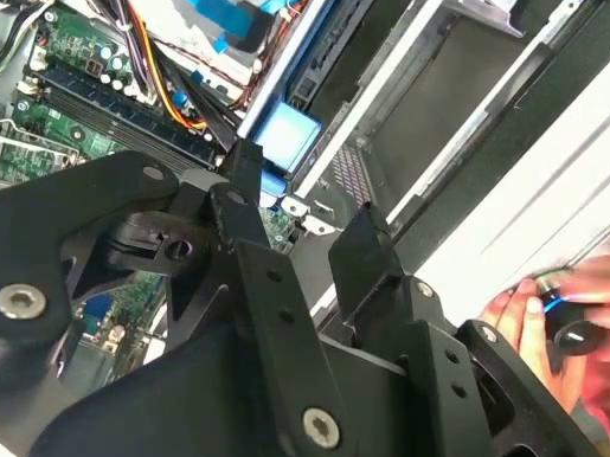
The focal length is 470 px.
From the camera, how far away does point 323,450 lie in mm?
63

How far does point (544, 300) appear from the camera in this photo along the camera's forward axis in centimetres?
43.5

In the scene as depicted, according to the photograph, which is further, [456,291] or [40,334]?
[456,291]

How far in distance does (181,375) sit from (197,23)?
0.315 meters

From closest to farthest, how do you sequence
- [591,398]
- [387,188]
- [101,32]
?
[387,188], [101,32], [591,398]

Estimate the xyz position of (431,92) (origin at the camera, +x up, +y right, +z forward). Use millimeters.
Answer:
(86, 80, 301)

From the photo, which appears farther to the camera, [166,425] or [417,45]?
[417,45]

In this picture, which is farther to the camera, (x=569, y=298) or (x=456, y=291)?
(x=456, y=291)

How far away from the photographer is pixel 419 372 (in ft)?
0.303

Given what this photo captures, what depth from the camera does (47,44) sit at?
0.316 m

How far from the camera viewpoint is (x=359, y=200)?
0.273 meters

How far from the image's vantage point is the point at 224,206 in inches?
4.30

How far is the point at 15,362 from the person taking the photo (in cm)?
6.1

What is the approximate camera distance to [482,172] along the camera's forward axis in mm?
202

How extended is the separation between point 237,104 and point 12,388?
250mm

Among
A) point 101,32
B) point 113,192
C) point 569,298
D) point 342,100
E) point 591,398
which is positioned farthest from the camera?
point 591,398

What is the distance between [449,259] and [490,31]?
0.236 m

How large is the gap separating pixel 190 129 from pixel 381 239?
237mm

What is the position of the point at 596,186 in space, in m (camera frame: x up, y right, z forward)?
(0.035, 0.243, 0.406)

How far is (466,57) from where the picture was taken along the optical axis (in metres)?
0.271

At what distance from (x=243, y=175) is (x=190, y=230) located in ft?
0.106

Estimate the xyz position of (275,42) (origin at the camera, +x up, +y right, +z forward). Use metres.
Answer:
(0.107, -0.017, 0.267)
